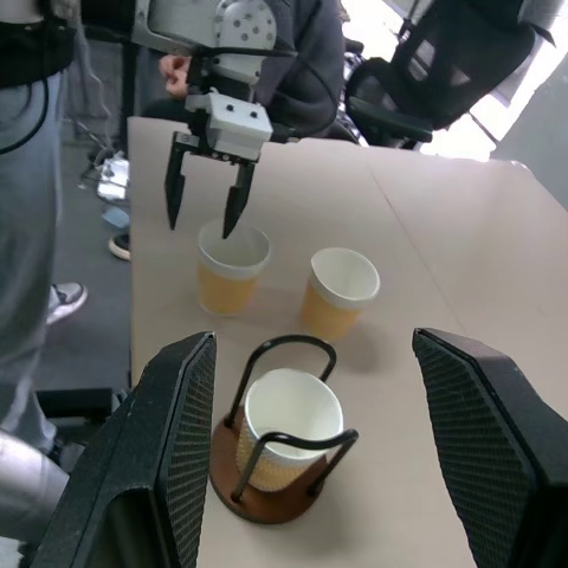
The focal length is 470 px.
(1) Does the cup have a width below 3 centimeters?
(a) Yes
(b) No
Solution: b
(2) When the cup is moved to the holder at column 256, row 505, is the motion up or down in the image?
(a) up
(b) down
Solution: b
